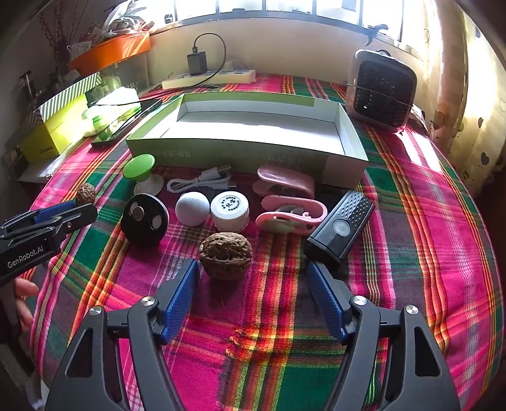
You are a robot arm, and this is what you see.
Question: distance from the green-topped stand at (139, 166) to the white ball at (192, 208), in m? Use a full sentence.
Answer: The green-topped stand at (139, 166) and the white ball at (192, 208) are 0.071 m apart.

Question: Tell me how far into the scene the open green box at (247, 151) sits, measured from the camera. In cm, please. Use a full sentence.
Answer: The z-distance from the camera to the open green box at (247, 151) is 15.7 cm.

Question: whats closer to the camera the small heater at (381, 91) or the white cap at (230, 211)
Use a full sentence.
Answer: Of the two, the small heater at (381, 91) and the white cap at (230, 211), the one nearest the camera is the white cap.

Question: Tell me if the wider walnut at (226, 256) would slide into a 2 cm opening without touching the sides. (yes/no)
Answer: No.

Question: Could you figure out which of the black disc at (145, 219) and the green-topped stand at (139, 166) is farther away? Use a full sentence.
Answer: Of the black disc at (145, 219) and the green-topped stand at (139, 166), the one sitting further away is the green-topped stand.

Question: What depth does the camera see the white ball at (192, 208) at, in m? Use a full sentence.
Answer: Measured from the camera, the white ball at (192, 208) is 0.132 m away.

